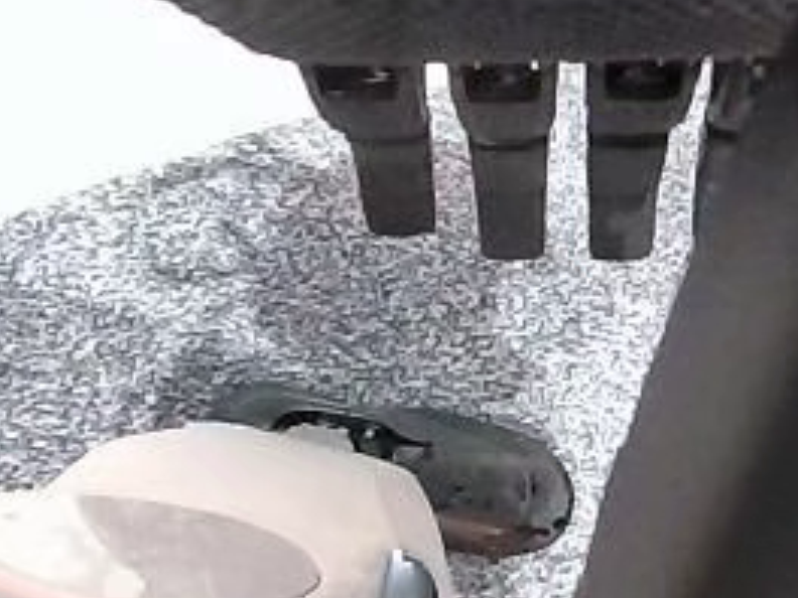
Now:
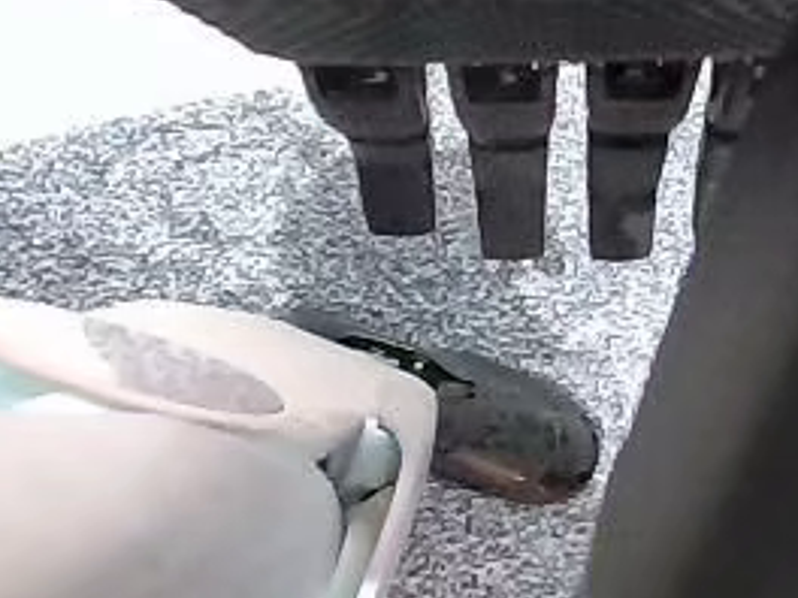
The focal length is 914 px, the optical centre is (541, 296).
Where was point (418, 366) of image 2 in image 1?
[369, 436]
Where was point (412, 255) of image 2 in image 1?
[352, 313]
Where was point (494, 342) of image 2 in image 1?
[450, 390]
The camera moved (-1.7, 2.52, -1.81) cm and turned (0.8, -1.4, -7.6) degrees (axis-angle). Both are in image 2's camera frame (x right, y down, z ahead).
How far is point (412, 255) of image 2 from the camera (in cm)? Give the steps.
Match in image 1: (352, 313)
Lens distortion: small
With the camera's turn undone = (352, 313) rotated by (-0.8, 1.4, 7.6) degrees = (374, 302)
Shift in y = 302 - 255 = 47 px
Pixels from centre = 302 - 296 = 6 px
Depth = (focal length · move down - pixels from centre · move ahead) / shift = (914 · 2.52 - 6 · (-1.81)) / 47 = (2303.28 - (-10.86)) / 47 = 2314.14 / 47 = 49.2 cm
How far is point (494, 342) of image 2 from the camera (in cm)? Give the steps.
Match in image 1: (450, 390)
Lens distortion: small
With the camera's turn undone = (450, 390) rotated by (-0.8, 1.4, 7.6) degrees = (460, 391)
Shift in y = 391 - 342 = 49 px
Pixels from centre = 391 - 296 = 95 px
Depth = (focal length · move down - pixels from centre · move ahead) / shift = (914 · 2.52 - 95 · (-1.81)) / 49 = (2303.28 - (-171.95)) / 49 = 2475.23 / 49 = 50.5 cm
